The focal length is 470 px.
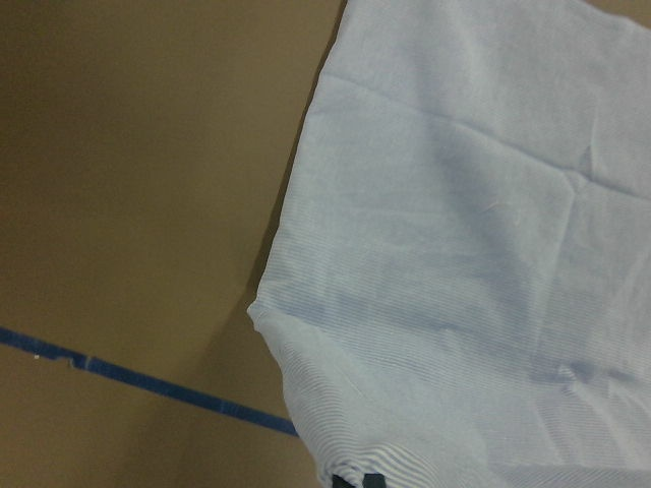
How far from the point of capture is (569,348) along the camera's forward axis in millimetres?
381

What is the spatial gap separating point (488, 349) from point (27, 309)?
1.071 feet

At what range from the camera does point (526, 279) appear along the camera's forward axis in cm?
38.0

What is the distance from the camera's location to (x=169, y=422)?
1.050ft

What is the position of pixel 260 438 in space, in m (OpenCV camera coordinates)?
(-0.046, 0.135, 0.332)

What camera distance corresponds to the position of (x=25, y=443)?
303 mm

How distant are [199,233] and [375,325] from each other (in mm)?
141

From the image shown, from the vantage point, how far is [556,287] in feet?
1.26

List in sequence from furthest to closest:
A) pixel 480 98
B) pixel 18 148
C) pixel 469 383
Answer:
pixel 480 98
pixel 469 383
pixel 18 148

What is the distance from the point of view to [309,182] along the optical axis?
34.1 cm

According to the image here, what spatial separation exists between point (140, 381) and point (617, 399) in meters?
0.37

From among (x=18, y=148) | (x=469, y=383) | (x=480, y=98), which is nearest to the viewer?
(x=18, y=148)

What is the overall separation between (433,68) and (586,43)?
0.462 ft

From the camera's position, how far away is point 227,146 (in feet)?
1.12

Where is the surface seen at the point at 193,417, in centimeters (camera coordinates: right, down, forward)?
(-9.1, 11.7, 32.4)

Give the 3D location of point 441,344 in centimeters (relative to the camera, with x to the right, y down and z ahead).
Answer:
(8.7, 7.3, 35.5)

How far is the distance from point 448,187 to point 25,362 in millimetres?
319

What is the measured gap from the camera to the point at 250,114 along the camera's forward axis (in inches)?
13.61

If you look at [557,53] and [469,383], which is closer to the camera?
[469,383]

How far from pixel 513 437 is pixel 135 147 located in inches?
13.63

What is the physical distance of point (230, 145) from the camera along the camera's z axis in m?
0.34

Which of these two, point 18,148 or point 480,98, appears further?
point 480,98

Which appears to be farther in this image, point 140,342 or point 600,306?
point 600,306
